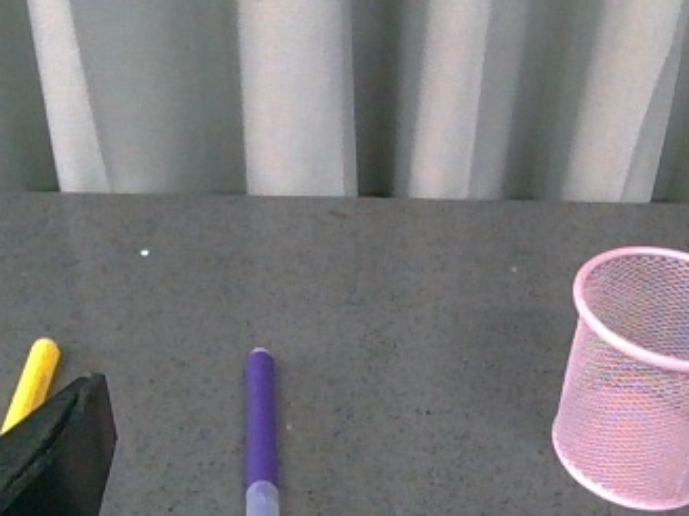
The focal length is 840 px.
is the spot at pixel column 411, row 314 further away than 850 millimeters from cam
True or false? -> False
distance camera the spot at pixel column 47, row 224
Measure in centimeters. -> 61.8 centimeters or so.
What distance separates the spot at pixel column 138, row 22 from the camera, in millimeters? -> About 592 millimeters from the camera.
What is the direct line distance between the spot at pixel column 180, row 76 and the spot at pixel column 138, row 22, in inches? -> I get 2.1 inches.
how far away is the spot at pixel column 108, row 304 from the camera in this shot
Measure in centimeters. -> Looks like 53.7 centimeters.
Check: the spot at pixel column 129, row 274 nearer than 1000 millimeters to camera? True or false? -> True
